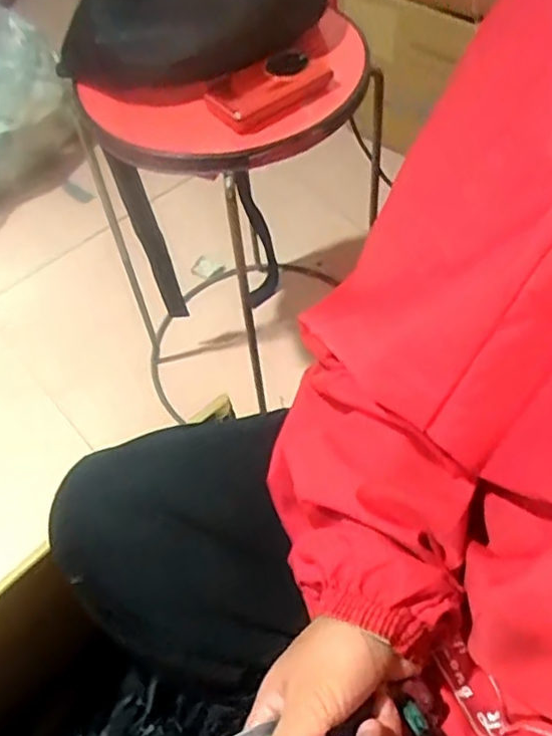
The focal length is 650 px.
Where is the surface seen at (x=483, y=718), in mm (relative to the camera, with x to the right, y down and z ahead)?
(122, 207, 377)

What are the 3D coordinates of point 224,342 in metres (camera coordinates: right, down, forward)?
(-0.084, -0.040, 1.062)

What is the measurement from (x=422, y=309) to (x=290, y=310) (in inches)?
30.93

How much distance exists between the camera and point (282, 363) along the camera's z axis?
3.559ft

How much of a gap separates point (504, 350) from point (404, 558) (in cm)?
12.7

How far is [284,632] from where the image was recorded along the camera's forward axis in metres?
0.492

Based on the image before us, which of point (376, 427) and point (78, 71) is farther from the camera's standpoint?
point (78, 71)

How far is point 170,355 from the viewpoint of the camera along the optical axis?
41.19 inches

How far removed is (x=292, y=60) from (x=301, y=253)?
52.4cm

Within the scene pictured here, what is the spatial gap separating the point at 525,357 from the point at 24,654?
0.547 metres

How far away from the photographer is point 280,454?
0.438m

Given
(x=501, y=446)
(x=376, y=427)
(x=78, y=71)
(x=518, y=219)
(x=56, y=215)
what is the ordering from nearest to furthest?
1. (x=518, y=219)
2. (x=501, y=446)
3. (x=376, y=427)
4. (x=78, y=71)
5. (x=56, y=215)

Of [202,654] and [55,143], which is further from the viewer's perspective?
[55,143]

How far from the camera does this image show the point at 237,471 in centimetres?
51.9

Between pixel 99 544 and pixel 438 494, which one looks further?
pixel 99 544

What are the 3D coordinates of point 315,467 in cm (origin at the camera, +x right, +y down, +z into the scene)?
(2.5, 6.1, 39.8)

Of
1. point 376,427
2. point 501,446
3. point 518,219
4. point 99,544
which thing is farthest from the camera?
point 99,544

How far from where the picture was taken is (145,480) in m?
0.514

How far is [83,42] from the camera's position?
60.8 cm

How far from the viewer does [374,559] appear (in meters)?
0.352

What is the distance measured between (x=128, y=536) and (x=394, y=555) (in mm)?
228

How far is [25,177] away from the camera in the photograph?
4.390 ft

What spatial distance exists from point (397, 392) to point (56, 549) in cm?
29.6
